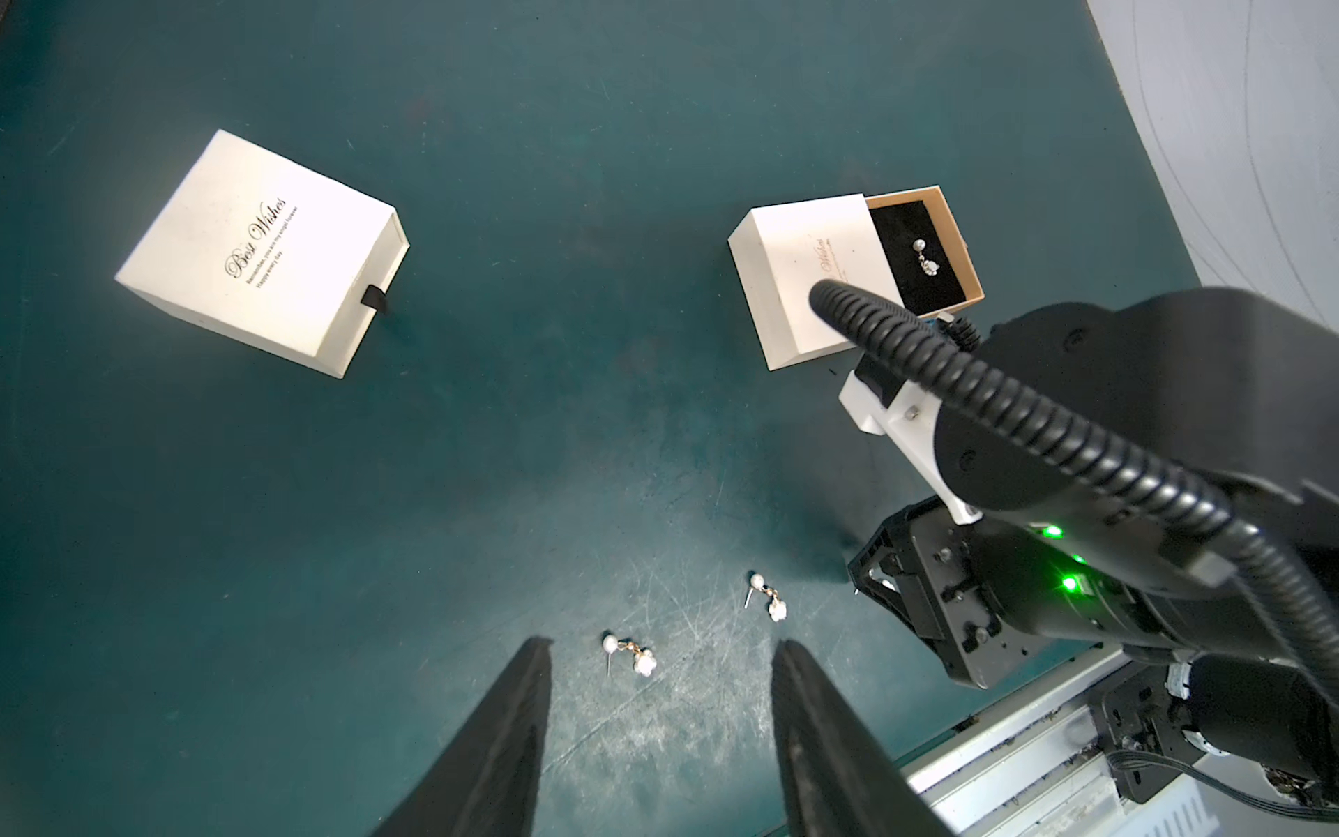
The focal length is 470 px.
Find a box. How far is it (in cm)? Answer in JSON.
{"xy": [262, 251], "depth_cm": 20.9}
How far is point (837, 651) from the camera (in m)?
0.29
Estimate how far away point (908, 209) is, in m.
0.35
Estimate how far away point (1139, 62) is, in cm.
52.7
